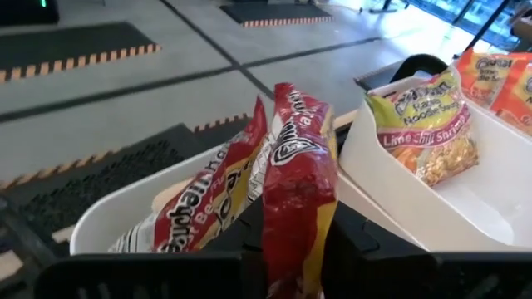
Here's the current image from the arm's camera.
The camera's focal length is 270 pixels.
> After a quarter turn to the right, which edge would the orange packet at (x=483, y=67) be closer to, the top or bottom?
Bottom.
> If the gripper always grabs whichever remaining object is closest to the camera, would it grab the lime chili shrimp packet at (x=421, y=115) later than the red-edged Maruchan packet at (x=302, y=175)?
Yes.
> Suppose a coordinate system puts the lime chili shrimp packet at (x=421, y=115) at a lower x than the red-edged Maruchan packet at (x=302, y=175). Toward which image side, right or left, does x increase?
Left.
> A tray lid slides in from the camera's right side. Which is hidden first: the lime chili shrimp packet at (x=421, y=115) or the red-edged Maruchan packet at (x=302, y=175)?
The lime chili shrimp packet.
> With view-space z negative in front of the camera, would the orange packet at (x=483, y=67) or the red-edged Maruchan packet at (x=302, y=175) have a z of smaller magnitude? Answer the red-edged Maruchan packet at (x=302, y=175) or the orange packet at (x=483, y=67).
The red-edged Maruchan packet.
> Suppose the orange packet at (x=483, y=67) and the lime chili shrimp packet at (x=421, y=115) traded spots. Would the orange packet at (x=483, y=67) then be nearer the camera than the lime chili shrimp packet at (x=421, y=115)?
Yes.
